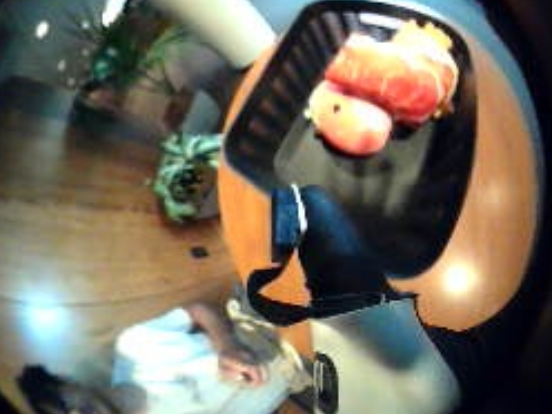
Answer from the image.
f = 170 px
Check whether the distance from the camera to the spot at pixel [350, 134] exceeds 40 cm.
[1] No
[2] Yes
1
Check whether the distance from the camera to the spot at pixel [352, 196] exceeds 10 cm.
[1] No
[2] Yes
2
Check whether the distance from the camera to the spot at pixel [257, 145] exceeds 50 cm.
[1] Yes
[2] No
2
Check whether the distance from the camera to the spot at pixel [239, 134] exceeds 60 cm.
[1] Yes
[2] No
2
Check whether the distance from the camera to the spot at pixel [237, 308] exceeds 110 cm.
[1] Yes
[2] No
2
